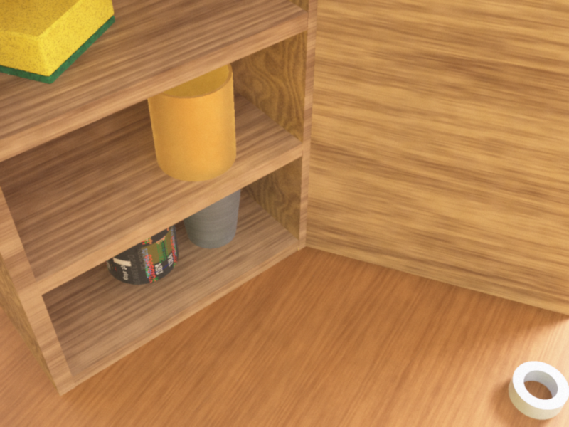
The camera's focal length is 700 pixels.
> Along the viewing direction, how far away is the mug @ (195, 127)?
roughly 23.8 inches
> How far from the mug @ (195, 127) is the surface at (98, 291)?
roughly 9.3 inches
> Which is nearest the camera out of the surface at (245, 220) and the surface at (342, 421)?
the surface at (342, 421)
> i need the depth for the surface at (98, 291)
roughly 29.0 inches
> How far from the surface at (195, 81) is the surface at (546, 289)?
roughly 16.2 inches
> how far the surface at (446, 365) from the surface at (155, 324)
roughly 11.5 inches
